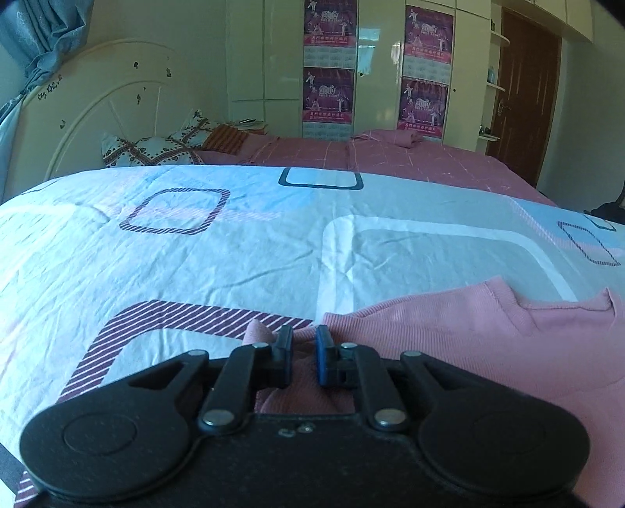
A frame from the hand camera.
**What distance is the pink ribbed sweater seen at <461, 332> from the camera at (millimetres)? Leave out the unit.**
160

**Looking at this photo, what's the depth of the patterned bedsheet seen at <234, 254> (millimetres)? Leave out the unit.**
229

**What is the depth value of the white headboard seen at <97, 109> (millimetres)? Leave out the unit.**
730

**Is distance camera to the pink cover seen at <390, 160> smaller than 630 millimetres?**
Nope

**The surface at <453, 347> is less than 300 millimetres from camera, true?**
Yep

